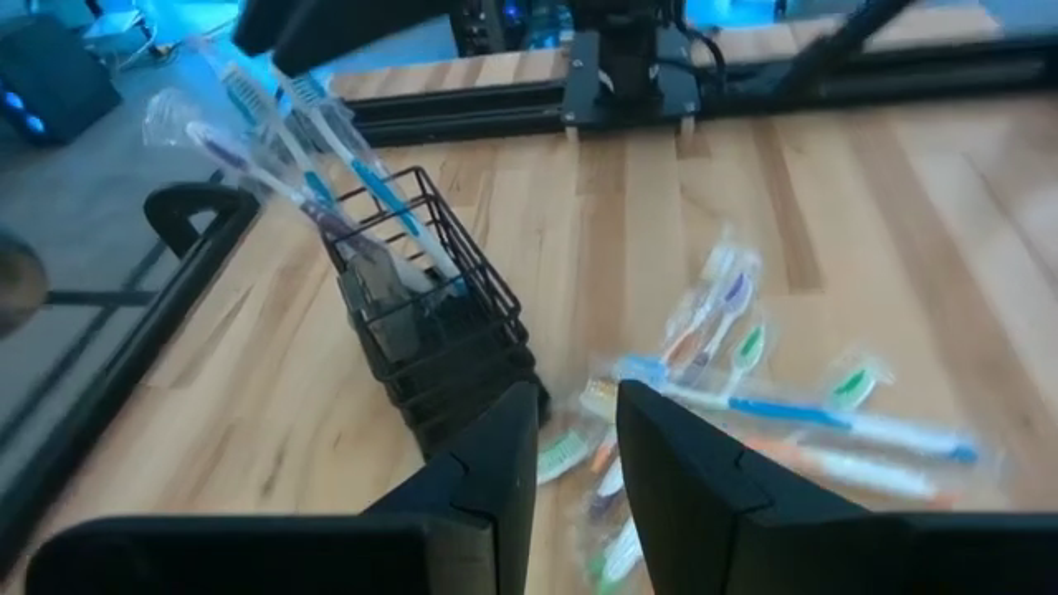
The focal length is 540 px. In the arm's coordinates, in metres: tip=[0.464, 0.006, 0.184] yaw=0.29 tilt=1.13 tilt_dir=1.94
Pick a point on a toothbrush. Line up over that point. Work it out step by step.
Toothbrush: at (222, 149)
Going straight down, the gripper lands: below the image
Offset right in the image ≈ -0.163 m
Offset up in the image ≈ 0.167 m
Image right, in the arm's axes = (cos(yaw), sin(yaw)) = (cos(0.29), sin(0.29)) = (0.958, 0.286)
Image up, in the arm's axes = (-sin(yaw), cos(yaw)) = (-0.286, 0.958)
Move = offset right × image right + offset up × image up = -0.163 × (0.958, 0.286) + 0.167 × (-0.286, 0.958) = (-0.204, 0.113) m
New position = tip + move = (0.464, 0.006) + (-0.204, 0.113) = (0.260, 0.119) m
Length of the move = √((-0.204)² + 0.113²) = 0.233 m
Lined up to begin with (within 0.02 m)? 0.233 ≥ 0.02, so no
